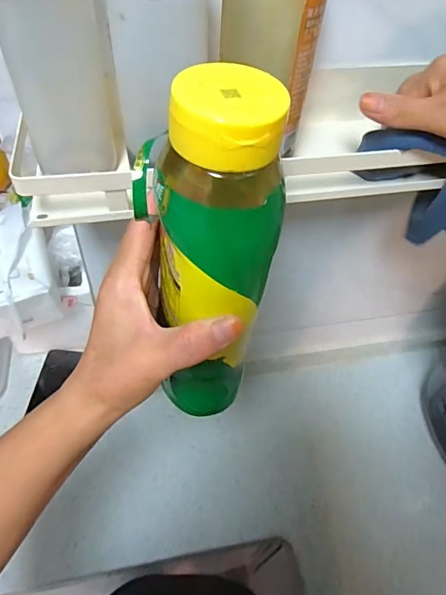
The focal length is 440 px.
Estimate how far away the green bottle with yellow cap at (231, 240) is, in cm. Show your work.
Edges: (226, 63), (210, 415)
Real size ≈ 20.6 cm
Size in the image = √((226 - 210)² + (415 - 63)²) = 352 px
Depth = focal length × real size / size in the image = 440 × 20.6 / 352 = 25.8 cm
